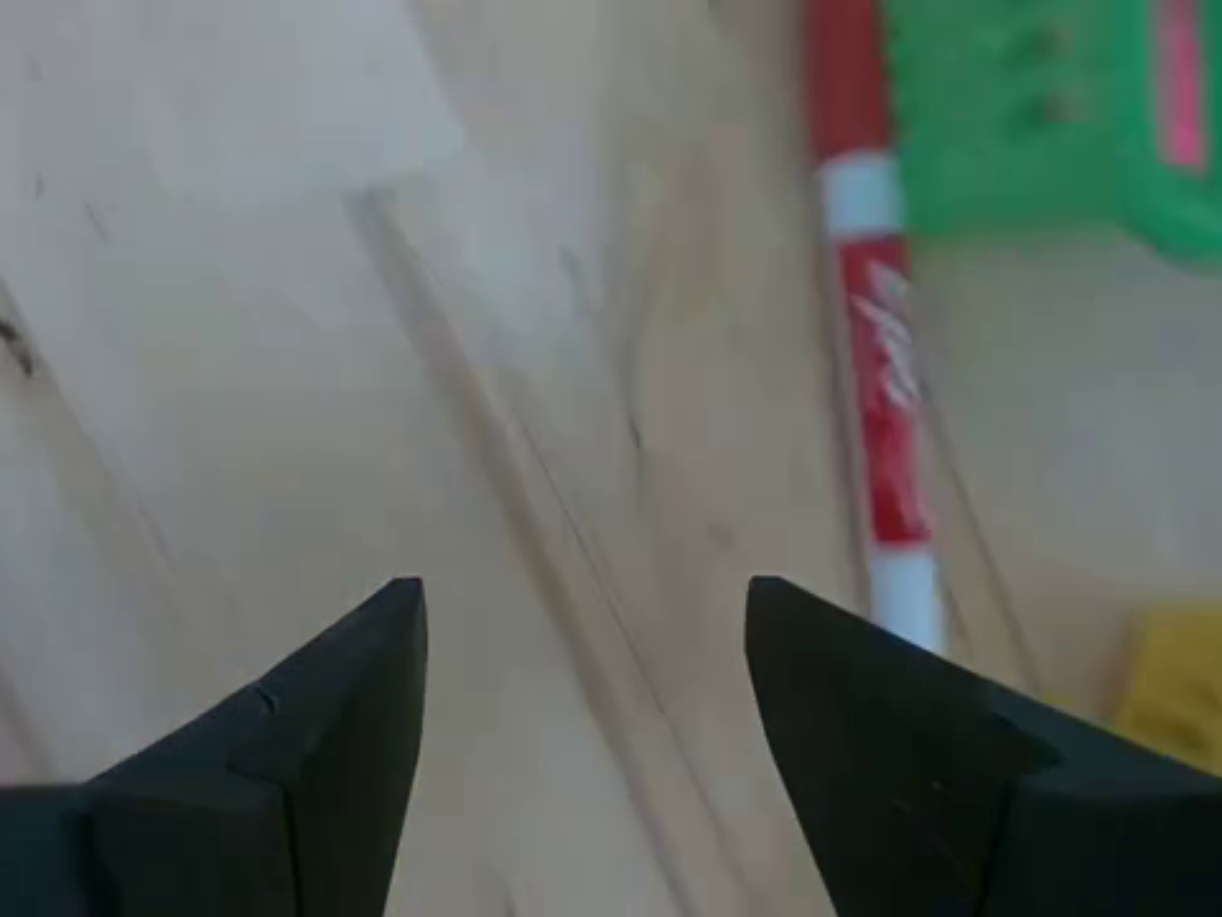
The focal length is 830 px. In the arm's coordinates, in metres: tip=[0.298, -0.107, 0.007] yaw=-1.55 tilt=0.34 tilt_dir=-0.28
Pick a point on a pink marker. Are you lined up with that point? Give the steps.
Pink marker: at (851, 128)
Where the gripper would land: (559, 577)
Error right in the image ≈ 0.042 m
Error up in the image ≈ 0.068 m
Image right, in the arm's axes = (cos(yaw), sin(yaw)) = (cos(-1.55), sin(-1.55)) = (0.021, -1.000)
Image up, in the arm's axes = (-sin(yaw), cos(yaw)) = (1.000, 0.021)
Move = error right * image right + error up * image up = 0.042 * (0.021, -1.000) + 0.068 * (1.000, 0.021) = (0.069, -0.041) m
Goal = tip + move = (0.298, -0.107) + (0.069, -0.041) = (0.367, -0.148) m
Length of the move = sqrt(0.069^2 + (-0.041)^2) = 0.080 m
Lined up (within 0.02 m)? 0.080 >= 0.02, so no
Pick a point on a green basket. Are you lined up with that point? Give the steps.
Green basket: at (1032, 85)
Where the gripper would land: (559, 577)
Error right in the image ≈ 0.050 m
Error up in the image ≈ 0.064 m
Image right, in the arm's axes = (cos(yaw), sin(yaw)) = (cos(-1.55), sin(-1.55)) = (0.021, -1.000)
Image up, in the arm's axes = (-sin(yaw), cos(yaw)) = (1.000, 0.021)
Move = error right * image right + error up * image up = 0.050 * (0.021, -1.000) + 0.064 * (1.000, 0.021) = (0.065, -0.049) m
Goal = tip + move = (0.298, -0.107) + (0.065, -0.049) = (0.363, -0.156) m
Length of the move = sqrt(0.065^2 + (-0.049)^2) = 0.081 m
Lined up (within 0.02 m)? 0.081 >= 0.02, so no
